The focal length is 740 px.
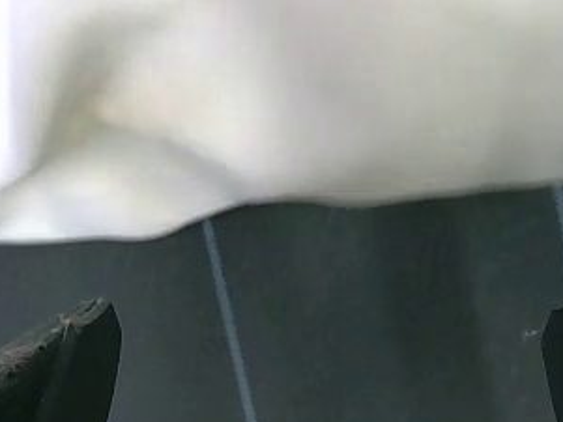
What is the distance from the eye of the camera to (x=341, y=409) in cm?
21.7

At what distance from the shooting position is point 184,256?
0.232 m

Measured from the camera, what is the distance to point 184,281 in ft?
0.762

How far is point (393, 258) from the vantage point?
0.213 m

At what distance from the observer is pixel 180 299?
23.2cm

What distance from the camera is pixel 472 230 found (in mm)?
206

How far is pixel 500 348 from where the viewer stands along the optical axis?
203mm

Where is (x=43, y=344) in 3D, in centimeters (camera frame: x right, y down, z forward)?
(-4.0, 2.3, 12.6)

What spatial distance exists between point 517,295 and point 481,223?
0.023 m

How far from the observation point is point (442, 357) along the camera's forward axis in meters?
0.208

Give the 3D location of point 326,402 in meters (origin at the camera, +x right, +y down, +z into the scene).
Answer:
(0.014, 0.057, 0.218)

